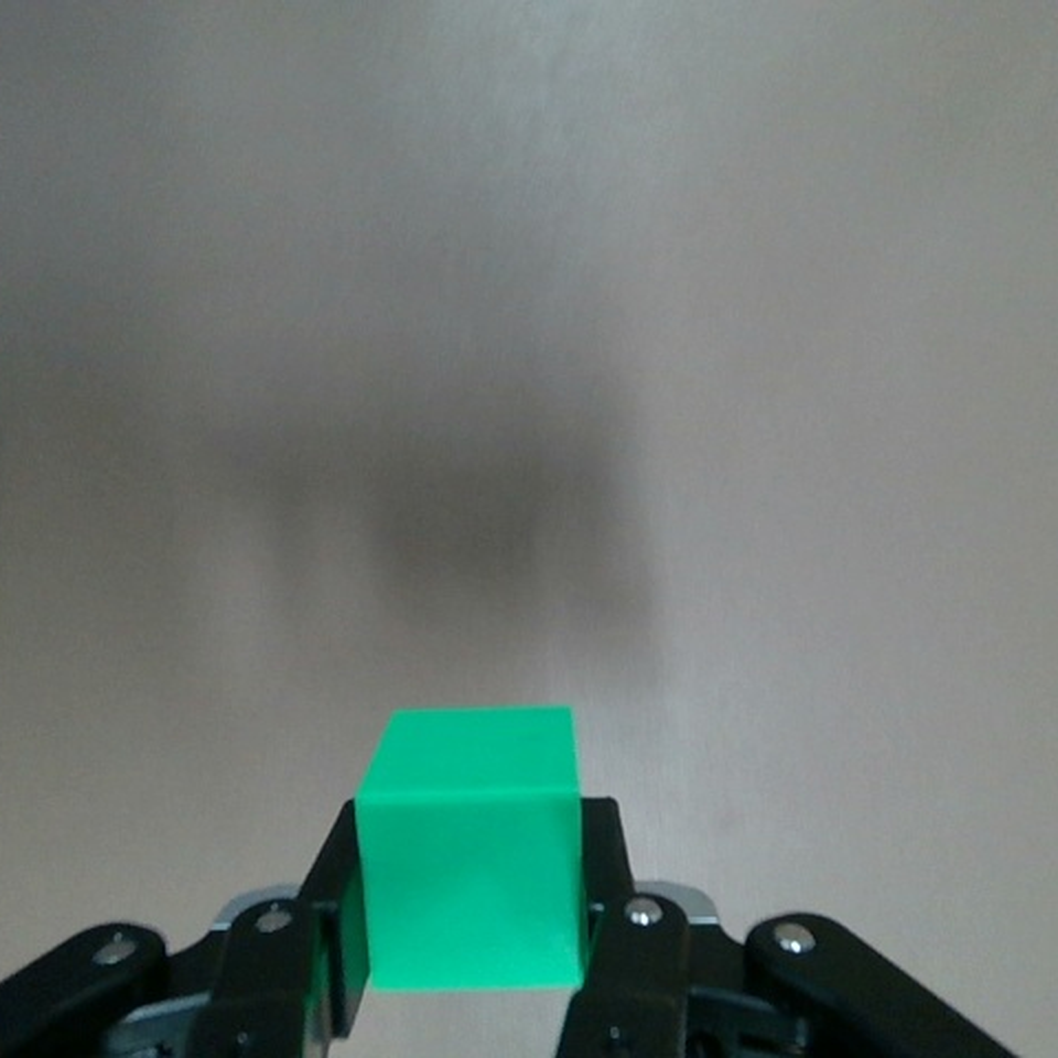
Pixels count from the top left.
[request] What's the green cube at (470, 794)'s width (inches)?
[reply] 1.4 inches
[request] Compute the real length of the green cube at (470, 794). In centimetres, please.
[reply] 5.0 centimetres
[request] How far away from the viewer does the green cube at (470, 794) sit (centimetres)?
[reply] 13.4 centimetres
